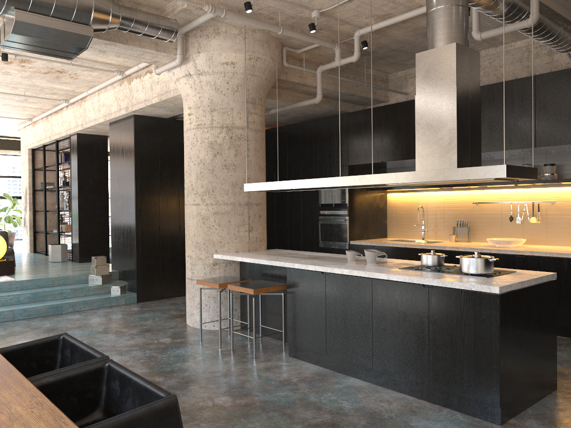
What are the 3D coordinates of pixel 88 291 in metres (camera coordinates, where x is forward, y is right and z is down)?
(7.77, -3.09, 1.22)

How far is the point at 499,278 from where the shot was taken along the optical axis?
12.2 ft

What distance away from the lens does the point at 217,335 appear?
19.2ft

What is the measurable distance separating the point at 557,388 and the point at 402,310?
1.44 metres

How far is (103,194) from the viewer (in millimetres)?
10073

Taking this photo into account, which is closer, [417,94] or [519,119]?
[417,94]

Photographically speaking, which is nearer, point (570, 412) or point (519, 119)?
point (570, 412)

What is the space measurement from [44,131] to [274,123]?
5.33 metres

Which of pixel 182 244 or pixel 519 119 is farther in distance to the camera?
pixel 182 244

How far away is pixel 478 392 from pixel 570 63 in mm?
4962

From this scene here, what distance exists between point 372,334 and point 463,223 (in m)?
3.90

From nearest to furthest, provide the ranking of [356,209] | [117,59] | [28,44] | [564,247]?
[28,44], [564,247], [117,59], [356,209]

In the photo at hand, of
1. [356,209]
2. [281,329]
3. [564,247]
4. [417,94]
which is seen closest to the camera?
[417,94]

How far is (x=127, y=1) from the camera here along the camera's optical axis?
5448 millimetres

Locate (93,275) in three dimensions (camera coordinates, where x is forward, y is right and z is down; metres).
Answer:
(7.95, -3.09, 0.99)

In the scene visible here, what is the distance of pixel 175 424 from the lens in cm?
202

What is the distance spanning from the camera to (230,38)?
5.85 m

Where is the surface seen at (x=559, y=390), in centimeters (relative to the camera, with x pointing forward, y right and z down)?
(398, 221, 143)

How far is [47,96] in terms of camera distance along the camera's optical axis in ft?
30.7

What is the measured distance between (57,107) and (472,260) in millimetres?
8903

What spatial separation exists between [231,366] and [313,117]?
18.2 feet

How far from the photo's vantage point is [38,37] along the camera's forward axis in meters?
4.43

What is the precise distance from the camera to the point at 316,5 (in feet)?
18.4
